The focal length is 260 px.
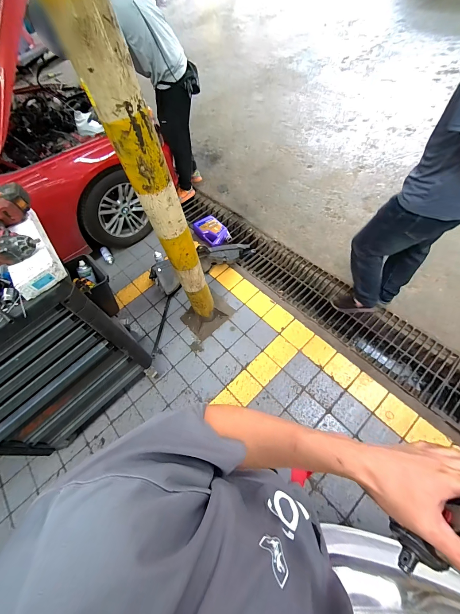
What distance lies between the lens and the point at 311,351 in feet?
5.240

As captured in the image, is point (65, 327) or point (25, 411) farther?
point (25, 411)

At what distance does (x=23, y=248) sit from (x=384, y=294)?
1784 mm

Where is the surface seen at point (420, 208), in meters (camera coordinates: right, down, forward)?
(0.757, -0.400, 1.068)

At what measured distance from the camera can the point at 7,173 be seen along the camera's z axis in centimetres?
141.2

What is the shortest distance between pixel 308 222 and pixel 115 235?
1598mm

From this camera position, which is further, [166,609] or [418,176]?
[418,176]

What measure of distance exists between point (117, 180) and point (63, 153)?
0.351m

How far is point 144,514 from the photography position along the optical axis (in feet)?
0.547

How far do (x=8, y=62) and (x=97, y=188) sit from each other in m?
0.713

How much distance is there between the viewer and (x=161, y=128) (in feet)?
6.019

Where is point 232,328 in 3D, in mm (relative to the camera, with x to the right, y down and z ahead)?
(7, 134, 1729)

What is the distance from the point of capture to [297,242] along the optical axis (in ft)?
6.888

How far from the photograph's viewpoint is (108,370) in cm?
124.5

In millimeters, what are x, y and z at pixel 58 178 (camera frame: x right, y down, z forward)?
(-1150, -862, 1623)

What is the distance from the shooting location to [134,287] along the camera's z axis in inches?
77.30

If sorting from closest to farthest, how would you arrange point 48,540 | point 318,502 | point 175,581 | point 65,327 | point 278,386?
point 48,540 → point 175,581 → point 65,327 → point 318,502 → point 278,386

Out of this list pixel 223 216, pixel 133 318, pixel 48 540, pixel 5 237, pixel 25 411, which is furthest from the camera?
pixel 223 216

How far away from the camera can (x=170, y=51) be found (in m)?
1.516

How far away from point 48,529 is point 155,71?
220.6 centimetres

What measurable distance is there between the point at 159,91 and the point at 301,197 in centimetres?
139.4

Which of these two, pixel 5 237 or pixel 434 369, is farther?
pixel 434 369

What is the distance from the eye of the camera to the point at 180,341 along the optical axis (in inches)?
66.86
